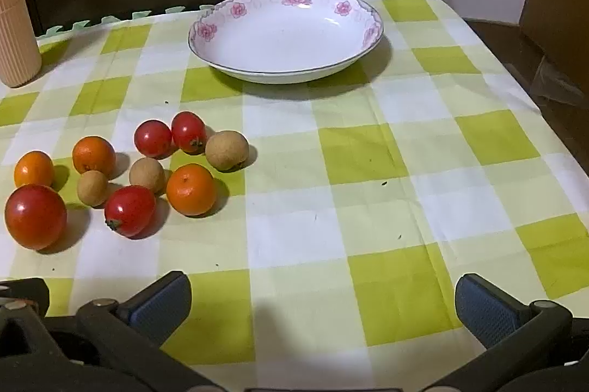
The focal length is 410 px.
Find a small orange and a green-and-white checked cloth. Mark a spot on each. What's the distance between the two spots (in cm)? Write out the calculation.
Small orange: at (190, 191), depth ≈ 23.8 cm
Green-and-white checked cloth: at (399, 174), depth ≈ 27.6 cm
Gap across the image ≈ 13.3 cm
Depth gap = 27.6 - 23.8 = 3.8 cm
Total distance = √(gap across the image² + depth gap²) = √(13.3² + 3.8²) = 13.8 cm
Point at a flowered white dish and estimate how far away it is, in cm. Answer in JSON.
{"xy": [281, 34], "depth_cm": 39.4}
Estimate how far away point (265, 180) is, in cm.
27.1
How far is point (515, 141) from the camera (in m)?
0.298
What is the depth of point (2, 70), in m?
0.327
